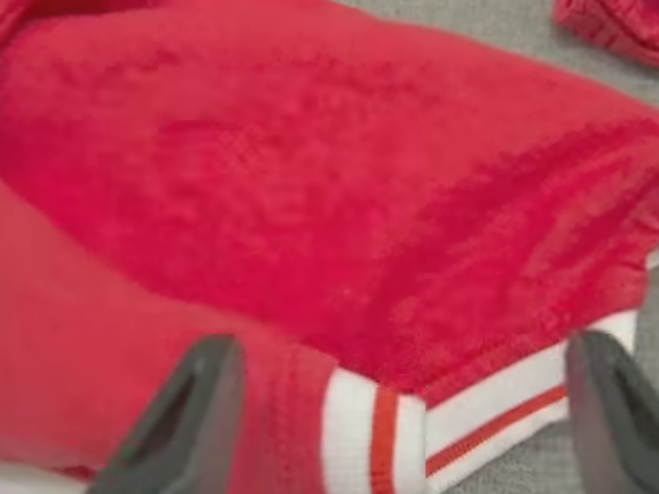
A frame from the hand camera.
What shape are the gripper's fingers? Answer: They are long and narrow with blunt tips.
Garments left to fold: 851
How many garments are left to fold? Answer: 851 garments
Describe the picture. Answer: A red garment with white-and-red striped trim lies on a grey surface, with two dark gripper fingers at the bottom and another red item in the top right corner.
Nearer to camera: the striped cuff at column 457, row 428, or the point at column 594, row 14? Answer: striped cuff at column 457, row 428
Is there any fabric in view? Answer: Yes, there is fabric in view.
